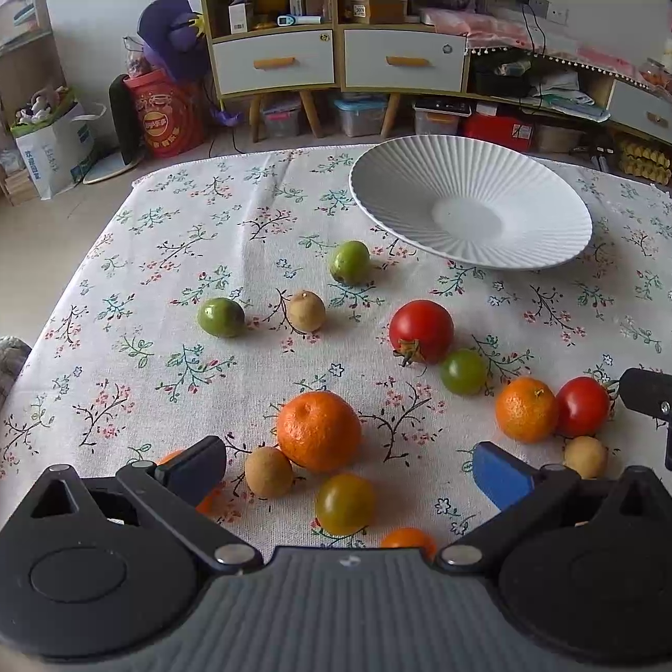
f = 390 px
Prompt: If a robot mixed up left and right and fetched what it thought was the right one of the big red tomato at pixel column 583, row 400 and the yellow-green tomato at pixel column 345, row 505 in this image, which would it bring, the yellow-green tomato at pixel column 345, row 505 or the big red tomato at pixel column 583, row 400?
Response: the yellow-green tomato

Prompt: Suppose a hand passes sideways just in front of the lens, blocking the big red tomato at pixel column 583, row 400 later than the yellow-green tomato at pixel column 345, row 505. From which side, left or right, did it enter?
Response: left

